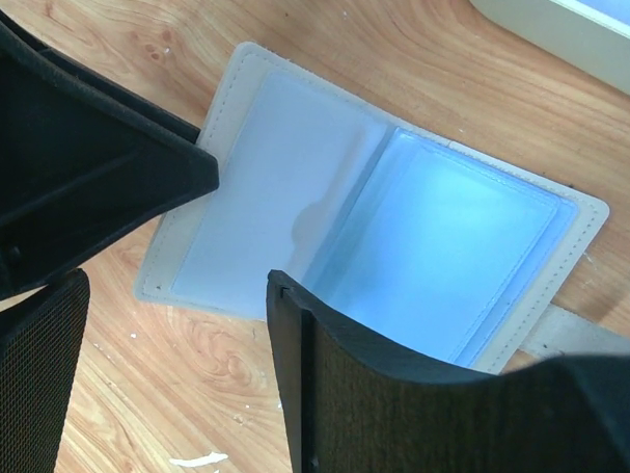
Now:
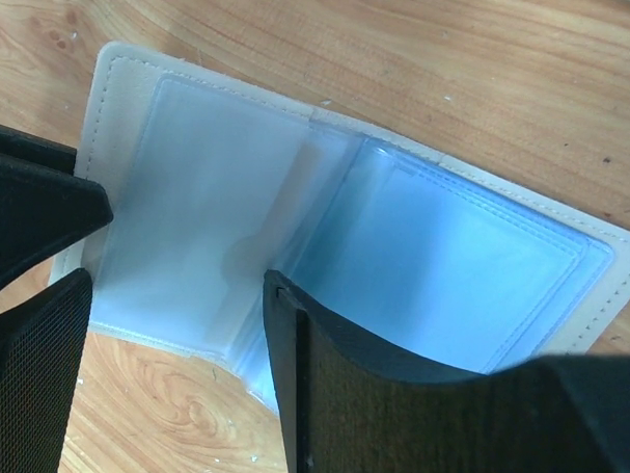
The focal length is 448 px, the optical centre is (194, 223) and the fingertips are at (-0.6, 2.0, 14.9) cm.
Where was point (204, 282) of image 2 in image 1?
[269, 246]
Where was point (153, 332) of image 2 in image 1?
[204, 298]
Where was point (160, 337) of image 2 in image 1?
[209, 303]
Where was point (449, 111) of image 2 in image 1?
[461, 139]
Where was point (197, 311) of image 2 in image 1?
[252, 275]
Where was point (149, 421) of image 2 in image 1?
[192, 372]
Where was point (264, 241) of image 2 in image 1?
[325, 207]
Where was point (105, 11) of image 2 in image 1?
[196, 35]
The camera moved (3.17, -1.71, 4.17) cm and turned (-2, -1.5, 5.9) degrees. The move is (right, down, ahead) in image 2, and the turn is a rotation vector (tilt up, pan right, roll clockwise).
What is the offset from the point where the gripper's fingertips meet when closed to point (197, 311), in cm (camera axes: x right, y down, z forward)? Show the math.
In image 1: (252, 275)
Lens distortion: small
With the camera's turn undone = (252, 275) rotated by (2, 1.5, -5.9) degrees = (268, 253)
Disparity in x = 268 - 197 = 71 px
Pixels from centre = 268 - 194 = 74 px
Depth = (focal length · move right - pixels from centre · move ahead) / disparity = (448 · 3.17 - 74 · 4.17) / 71 = (1420.16 - 308.58) / 71 = 1111.58 / 71 = 15.7 cm
Right of the camera = (x - centre x) · depth / focal length = (197 - 194) · 15.7 / 448 = 0.1 cm
Down from the camera = (y - centre y) · depth / focal length = (311 - 223) · 15.7 / 448 = 3.1 cm
From the fingertips = (right, down, depth) - fingertips = (0.1, 3.1, 15.7) - (-0.6, 2.0, 14.9) = (0.7, 1.1, 0.8) cm
Is that point where the fingertips would close? maybe
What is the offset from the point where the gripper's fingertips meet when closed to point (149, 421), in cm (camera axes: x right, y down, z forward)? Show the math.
In image 1: (192, 372)
Lens distortion: small
With the camera's turn undone = (192, 372) rotated by (2, 1.5, -5.9) degrees = (218, 354)
Disparity in x = 218 - 149 = 69 px
Pixels from centre = 218 - 194 = 24 px
Depth = (focal length · move right - pixels from centre · move ahead) / disparity = (448 · 3.17 - 24 · 4.17) / 69 = (1420.16 - 100.08) / 69 = 1320.08 / 69 = 19.1 cm
Right of the camera = (x - centre x) · depth / focal length = (149 - 194) · 19.1 / 448 = -1.9 cm
Down from the camera = (y - centre y) · depth / focal length = (421 - 223) · 19.1 / 448 = 8.4 cm
From the fingertips = (right, down, depth) - fingertips = (-1.9, 8.4, 19.1) - (-0.6, 2.0, 14.9) = (-1.3, 6.4, 4.2) cm
Is that point where the fingertips would close? no
